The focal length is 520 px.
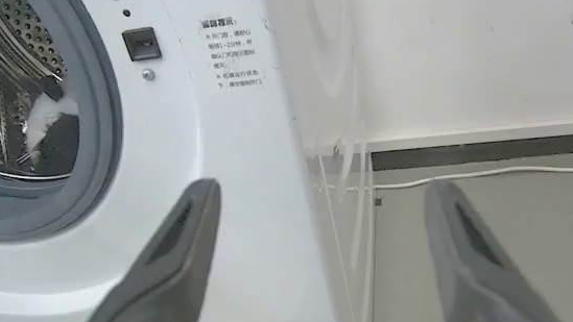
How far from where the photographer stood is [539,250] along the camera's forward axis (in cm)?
75.8

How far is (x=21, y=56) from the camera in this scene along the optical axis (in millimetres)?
647

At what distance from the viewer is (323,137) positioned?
1.472 ft

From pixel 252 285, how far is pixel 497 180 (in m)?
0.636

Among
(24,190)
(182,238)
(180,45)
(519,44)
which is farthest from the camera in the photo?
(519,44)

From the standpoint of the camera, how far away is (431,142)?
2.956 ft

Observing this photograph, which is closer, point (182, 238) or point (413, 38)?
point (182, 238)

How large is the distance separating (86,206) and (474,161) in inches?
27.19

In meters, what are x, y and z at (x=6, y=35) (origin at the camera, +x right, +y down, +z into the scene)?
(-0.331, -0.148, 0.633)

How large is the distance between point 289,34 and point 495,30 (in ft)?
1.844

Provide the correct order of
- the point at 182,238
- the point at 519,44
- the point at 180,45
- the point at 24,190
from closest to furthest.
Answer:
the point at 182,238
the point at 180,45
the point at 24,190
the point at 519,44

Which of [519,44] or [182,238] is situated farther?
[519,44]

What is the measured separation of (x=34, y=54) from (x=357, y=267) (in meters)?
0.469

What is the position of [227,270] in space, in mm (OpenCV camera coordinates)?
(-52, 94, 443)

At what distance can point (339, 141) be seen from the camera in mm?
551

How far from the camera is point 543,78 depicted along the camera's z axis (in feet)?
2.745

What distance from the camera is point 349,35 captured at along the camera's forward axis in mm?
747

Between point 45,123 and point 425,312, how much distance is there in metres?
0.554

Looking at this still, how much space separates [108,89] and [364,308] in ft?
1.287

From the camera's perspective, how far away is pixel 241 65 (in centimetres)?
34.7

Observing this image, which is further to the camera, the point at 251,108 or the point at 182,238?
the point at 251,108

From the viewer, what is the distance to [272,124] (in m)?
0.365

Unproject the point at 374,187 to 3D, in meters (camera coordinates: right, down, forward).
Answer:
(0.161, 0.046, 0.947)
